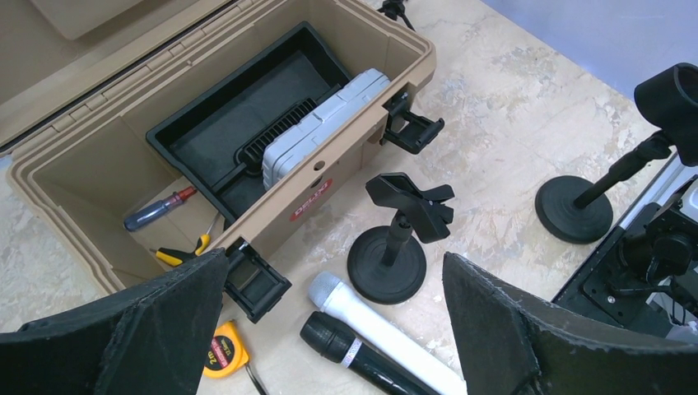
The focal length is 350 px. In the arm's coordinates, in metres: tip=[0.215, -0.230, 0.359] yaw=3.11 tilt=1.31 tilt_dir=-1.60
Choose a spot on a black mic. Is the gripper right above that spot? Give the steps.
Black mic: pixel (328, 335)
Spot straight below the gripper: (348, 336)
Offset right in the picture: about -0.024 m
Offset up in the picture: about 0.000 m
Picture right, in the arm's axes = (cos(yaw), sin(yaw)) = (cos(3.11), sin(3.11)) = (-1.000, 0.032)
Picture up, in the arm's axes = (-sin(yaw), cos(yaw)) = (-0.032, -1.000)
Move = offset right * picture right + offset up * picture up = -0.024 * (-1.000, 0.032) + 0.000 * (-0.032, -1.000) = (0.024, -0.001) m
Target = tip + move = (0.215, -0.230) + (0.024, -0.001) = (0.239, -0.231) m
Length of the move = sqrt(0.024^2 + (-0.001)^2) = 0.024 m
Lined up (within 0.02 m)? 0.024 >= 0.02, so no
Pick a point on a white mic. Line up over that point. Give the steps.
White mic: pixel (335, 299)
Spot straight below the gripper: (348, 336)
Offset right in the picture: about -0.016 m
Offset up in the picture: about 0.042 m
Picture right, in the arm's axes = (cos(yaw), sin(yaw)) = (cos(3.11), sin(3.11)) = (-1.000, 0.032)
Picture up, in the arm's axes = (-sin(yaw), cos(yaw)) = (-0.032, -1.000)
Move = offset right * picture right + offset up * picture up = -0.016 * (-1.000, 0.032) + 0.042 * (-0.032, -1.000) = (0.015, -0.043) m
Target = tip + move = (0.215, -0.230) + (0.015, -0.043) = (0.230, -0.273) m
Length of the move = sqrt(0.015^2 + (-0.043)^2) = 0.046 m
Lined up to begin with (within 0.02 m)? 0.046 >= 0.02, so no
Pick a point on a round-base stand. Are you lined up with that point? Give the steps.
Round-base stand: pixel (386, 284)
Spot straight below the gripper: (348, 336)
Offset right in the picture: about 0.050 m
Offset up in the picture: about 0.069 m
Picture right, in the arm's axes = (cos(yaw), sin(yaw)) = (cos(3.11), sin(3.11)) = (-1.000, 0.032)
Picture up, in the arm's axes = (-sin(yaw), cos(yaw)) = (-0.032, -1.000)
Move = offset right * picture right + offset up * picture up = 0.050 * (-1.000, 0.032) + 0.069 * (-0.032, -1.000) = (-0.052, -0.067) m
Target = tip + move = (0.215, -0.230) + (-0.052, -0.067) = (0.163, -0.297) m
Length of the move = sqrt((-0.052)^2 + (-0.067)^2) = 0.085 m
Lined up (within 0.02 m)? 0.085 >= 0.02, so no
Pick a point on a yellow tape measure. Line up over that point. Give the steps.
Yellow tape measure: pixel (229, 357)
Spot straight below the gripper: (348, 336)
Offset right in the picture: about -0.144 m
Offset up in the picture: about -0.024 m
Picture right, in the arm's axes = (cos(yaw), sin(yaw)) = (cos(3.11), sin(3.11)) = (-1.000, 0.032)
Picture up, in the arm's axes = (-sin(yaw), cos(yaw)) = (-0.032, -1.000)
Move = offset right * picture right + offset up * picture up = -0.144 * (-1.000, 0.032) + (-0.024) * (-0.032, -1.000) = (0.145, 0.019) m
Target = tip + move = (0.215, -0.230) + (0.145, 0.019) = (0.360, -0.211) m
Length of the move = sqrt(0.145^2 + 0.019^2) = 0.146 m
Lined up to begin with (within 0.02 m)? 0.146 >= 0.02, so no
